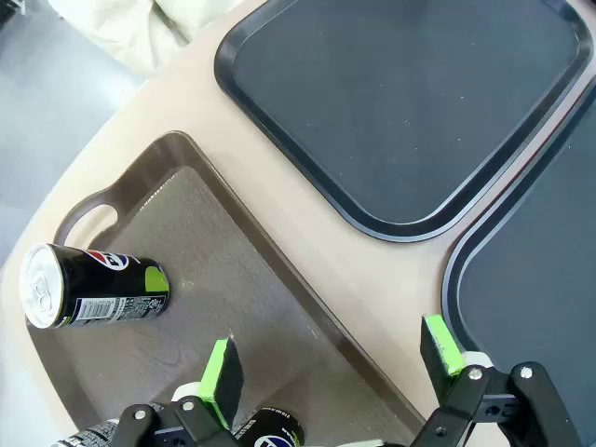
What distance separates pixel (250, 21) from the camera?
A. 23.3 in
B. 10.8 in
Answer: B.
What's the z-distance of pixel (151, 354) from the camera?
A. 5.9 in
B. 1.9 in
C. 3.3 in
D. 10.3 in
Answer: D.
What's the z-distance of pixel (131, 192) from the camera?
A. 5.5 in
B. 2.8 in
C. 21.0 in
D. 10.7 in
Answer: D.
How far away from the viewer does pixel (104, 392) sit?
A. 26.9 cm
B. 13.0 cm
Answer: A.
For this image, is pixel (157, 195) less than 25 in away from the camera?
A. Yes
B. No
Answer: A.
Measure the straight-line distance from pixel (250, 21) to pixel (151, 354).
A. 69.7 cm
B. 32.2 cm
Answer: B.
